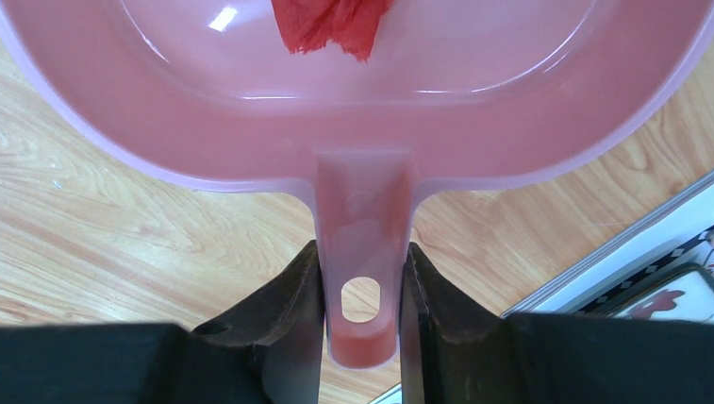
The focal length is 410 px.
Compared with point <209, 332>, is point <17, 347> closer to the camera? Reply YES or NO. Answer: YES
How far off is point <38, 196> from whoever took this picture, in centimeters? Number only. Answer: 19.2
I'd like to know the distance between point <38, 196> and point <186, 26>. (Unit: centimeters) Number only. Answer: 14.6
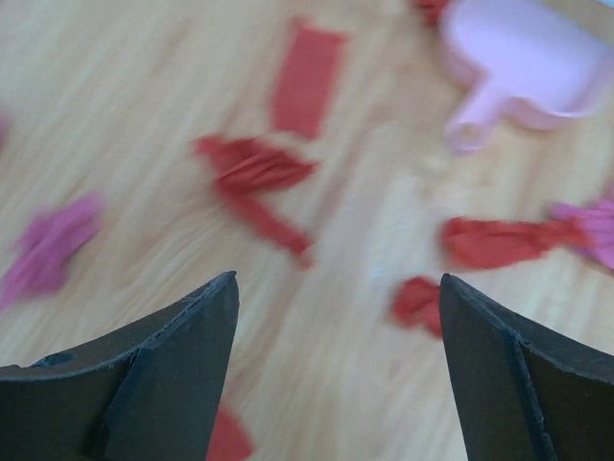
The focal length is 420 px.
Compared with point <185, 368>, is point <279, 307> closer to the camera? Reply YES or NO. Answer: NO
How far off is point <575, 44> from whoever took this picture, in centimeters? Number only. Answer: 35.3
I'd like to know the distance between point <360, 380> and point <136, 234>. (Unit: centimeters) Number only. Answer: 19.3
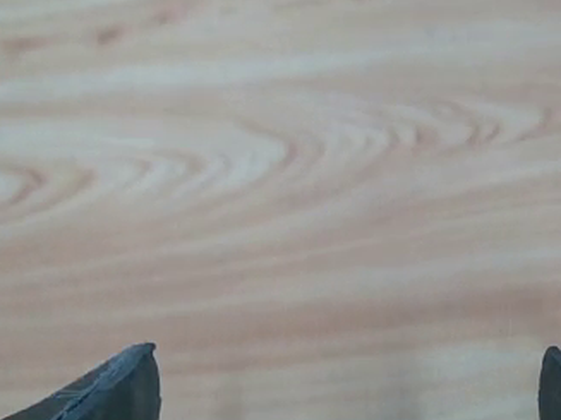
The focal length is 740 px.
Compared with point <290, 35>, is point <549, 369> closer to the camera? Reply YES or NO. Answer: YES
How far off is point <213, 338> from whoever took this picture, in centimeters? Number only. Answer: 22.1
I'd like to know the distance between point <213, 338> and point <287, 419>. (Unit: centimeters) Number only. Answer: 3.4
